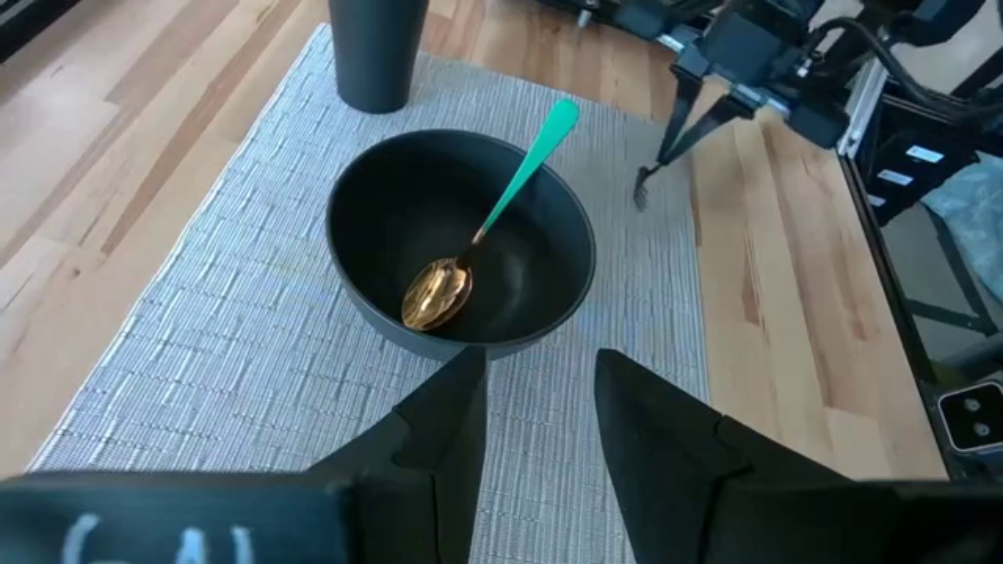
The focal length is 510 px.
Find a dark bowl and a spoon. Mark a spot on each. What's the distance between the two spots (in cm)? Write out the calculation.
Dark bowl: pixel (419, 188), depth ≈ 33.9 cm
Spoon: pixel (441, 289), depth ≈ 31.2 cm
Gap in the image plane ≈ 6.9 cm
Depth gap = 33.9 − 31.2 = 2.7 cm
Total distance = √(gap in the image plane² + depth gap²) = √(6.9² + 2.7²) = 7.4 cm
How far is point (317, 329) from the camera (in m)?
0.314
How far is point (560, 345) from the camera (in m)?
0.352
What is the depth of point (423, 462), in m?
0.060
